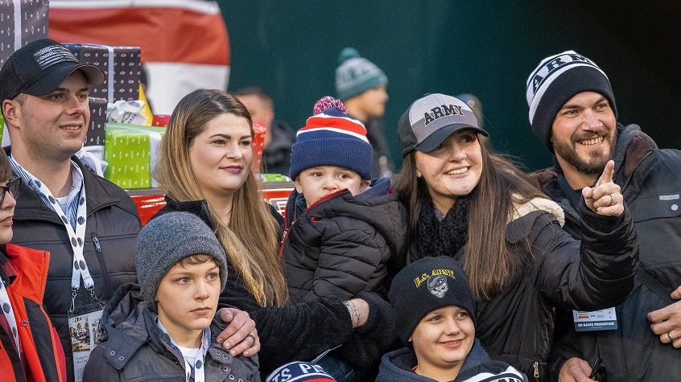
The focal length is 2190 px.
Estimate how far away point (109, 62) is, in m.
9.38
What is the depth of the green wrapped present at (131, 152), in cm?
872.7
